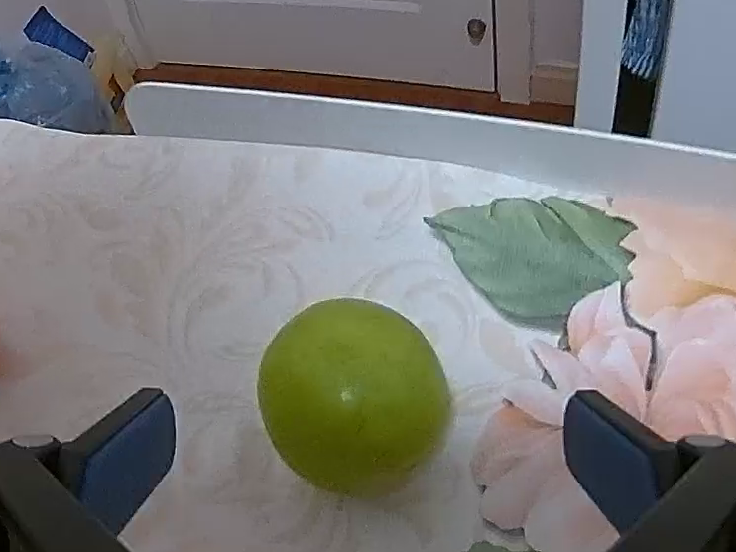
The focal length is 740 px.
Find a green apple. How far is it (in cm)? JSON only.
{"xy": [354, 396], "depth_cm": 18.2}
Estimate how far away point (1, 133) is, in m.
0.33
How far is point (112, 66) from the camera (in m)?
1.46
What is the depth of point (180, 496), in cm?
21.4
